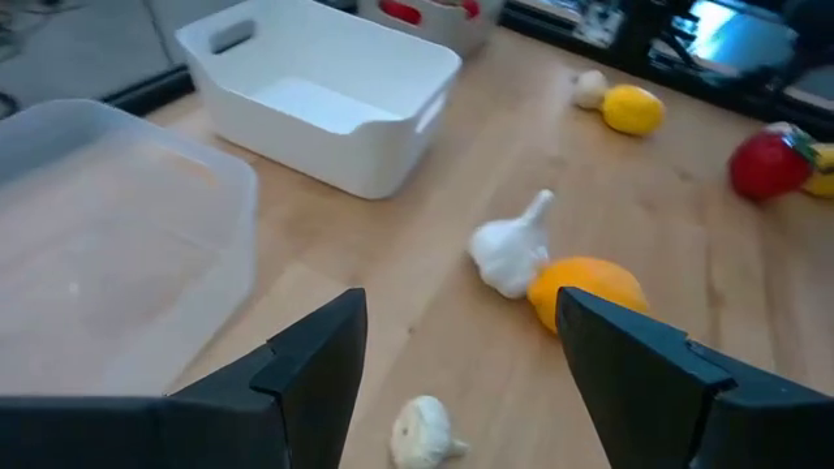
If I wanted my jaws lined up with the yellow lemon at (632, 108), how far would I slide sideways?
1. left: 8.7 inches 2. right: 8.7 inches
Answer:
2. right: 8.7 inches
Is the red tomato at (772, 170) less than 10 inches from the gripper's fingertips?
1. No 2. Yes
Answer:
1. No
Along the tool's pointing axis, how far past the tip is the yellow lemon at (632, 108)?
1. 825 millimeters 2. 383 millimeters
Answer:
2. 383 millimeters
